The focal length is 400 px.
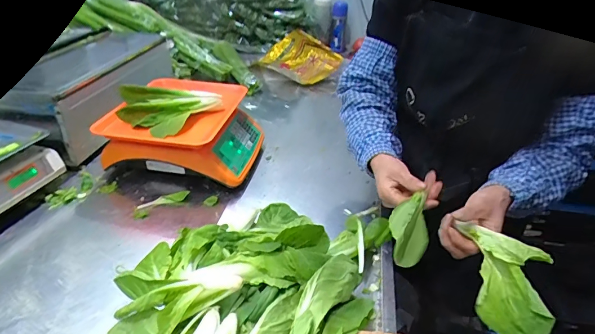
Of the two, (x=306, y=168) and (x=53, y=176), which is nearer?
(x=53, y=176)

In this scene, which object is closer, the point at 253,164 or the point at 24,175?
the point at 24,175

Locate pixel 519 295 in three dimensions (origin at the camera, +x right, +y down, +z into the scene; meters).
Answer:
(0.243, 0.141, 0.441)

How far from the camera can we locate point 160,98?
0.794 meters

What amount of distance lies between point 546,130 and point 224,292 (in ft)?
1.828

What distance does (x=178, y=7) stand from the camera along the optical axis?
1.420 metres

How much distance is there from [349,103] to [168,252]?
405 mm

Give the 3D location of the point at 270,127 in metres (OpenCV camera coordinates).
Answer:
(-0.113, -0.164, 1.669)

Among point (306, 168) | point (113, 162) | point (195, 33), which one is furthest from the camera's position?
point (195, 33)

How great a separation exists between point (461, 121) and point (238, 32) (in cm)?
97.5

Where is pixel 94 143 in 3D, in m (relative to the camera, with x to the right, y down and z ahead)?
(-0.407, -0.047, 0.809)

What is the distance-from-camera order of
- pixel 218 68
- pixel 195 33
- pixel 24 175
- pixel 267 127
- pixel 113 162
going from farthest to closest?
pixel 267 127 > pixel 195 33 > pixel 218 68 > pixel 113 162 > pixel 24 175

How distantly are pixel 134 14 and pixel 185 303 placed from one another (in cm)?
94.7

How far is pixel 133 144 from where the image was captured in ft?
2.463

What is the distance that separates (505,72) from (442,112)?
104 millimetres

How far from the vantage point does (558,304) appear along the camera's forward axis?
124.7 centimetres

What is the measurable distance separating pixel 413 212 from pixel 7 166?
25.71 inches

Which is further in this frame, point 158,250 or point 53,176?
point 53,176

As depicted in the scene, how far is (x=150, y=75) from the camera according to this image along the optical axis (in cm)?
108.8

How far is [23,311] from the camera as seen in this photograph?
0.536m

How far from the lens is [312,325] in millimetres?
479

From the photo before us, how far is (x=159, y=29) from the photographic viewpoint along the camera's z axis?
1.146 m

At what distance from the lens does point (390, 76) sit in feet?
2.395
